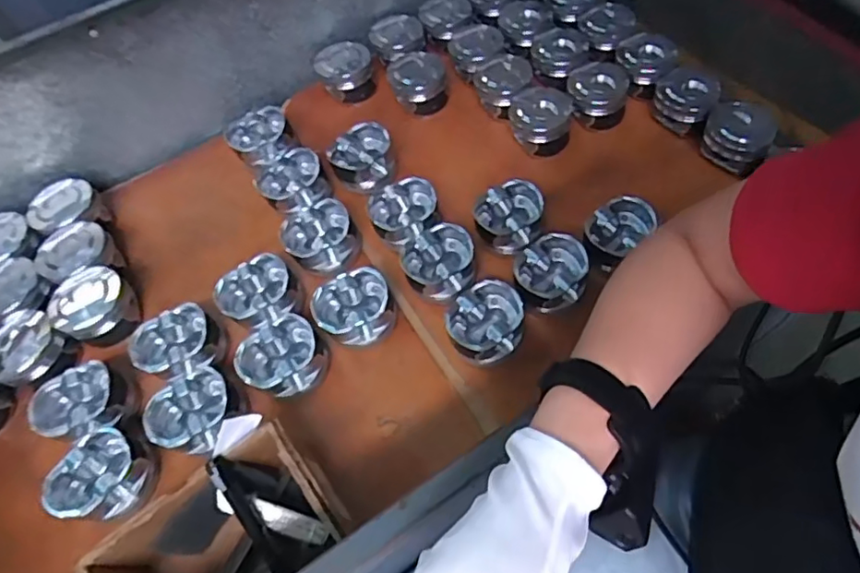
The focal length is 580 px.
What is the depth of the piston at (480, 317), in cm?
64.2
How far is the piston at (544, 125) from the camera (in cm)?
79.7
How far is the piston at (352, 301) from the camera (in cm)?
66.0
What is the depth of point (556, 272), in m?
0.644
